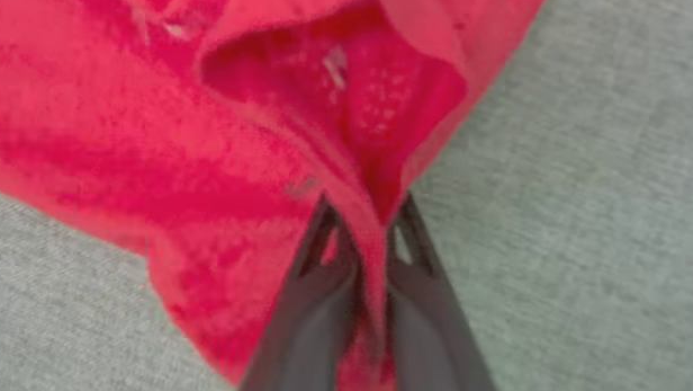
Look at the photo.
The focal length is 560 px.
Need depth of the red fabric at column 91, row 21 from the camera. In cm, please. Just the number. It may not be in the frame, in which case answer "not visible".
12.2
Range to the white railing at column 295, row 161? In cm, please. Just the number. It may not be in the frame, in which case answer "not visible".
not visible
